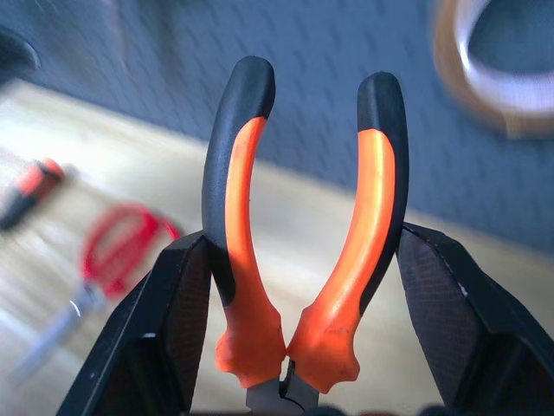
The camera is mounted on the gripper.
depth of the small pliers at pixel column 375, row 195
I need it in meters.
0.090 m.

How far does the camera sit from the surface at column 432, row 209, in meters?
0.303 m.

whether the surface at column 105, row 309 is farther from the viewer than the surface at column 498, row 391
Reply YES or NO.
YES.

